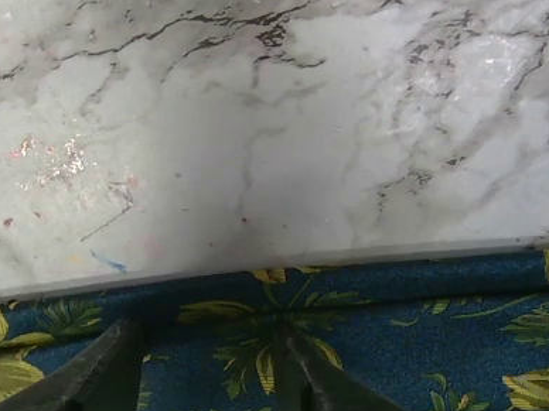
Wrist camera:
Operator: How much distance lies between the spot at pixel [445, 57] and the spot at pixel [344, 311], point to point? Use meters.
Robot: approx. 0.062 meters
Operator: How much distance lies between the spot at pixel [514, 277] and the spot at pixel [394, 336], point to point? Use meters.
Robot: approx. 0.032 meters
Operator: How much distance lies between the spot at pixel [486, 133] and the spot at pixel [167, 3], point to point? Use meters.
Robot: approx. 0.073 meters
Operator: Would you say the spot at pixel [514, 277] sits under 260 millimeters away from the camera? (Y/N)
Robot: Y
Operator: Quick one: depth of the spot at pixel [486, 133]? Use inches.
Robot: approx. 5.0 inches
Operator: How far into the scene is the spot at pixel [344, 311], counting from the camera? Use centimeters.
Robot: approx. 13.8 centimeters
